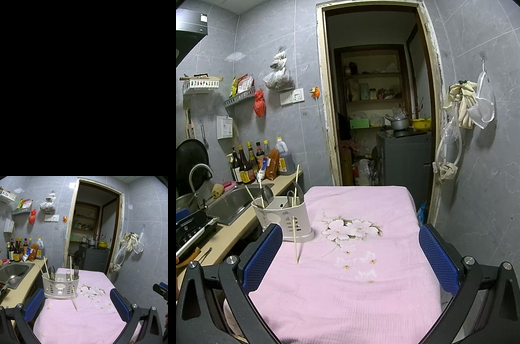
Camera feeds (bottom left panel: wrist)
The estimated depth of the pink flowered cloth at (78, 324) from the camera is 245 millimeters.
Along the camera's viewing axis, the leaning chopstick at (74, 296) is 358 millimeters out.
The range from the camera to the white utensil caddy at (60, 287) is 347 millimeters.
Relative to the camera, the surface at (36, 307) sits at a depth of 72 millimeters.
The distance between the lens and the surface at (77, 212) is 1991 millimeters.
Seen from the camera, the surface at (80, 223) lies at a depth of 2123 millimeters.
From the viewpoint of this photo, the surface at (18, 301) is 250 millimeters away.
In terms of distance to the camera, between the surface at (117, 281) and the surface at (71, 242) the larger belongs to the surface at (71, 242).
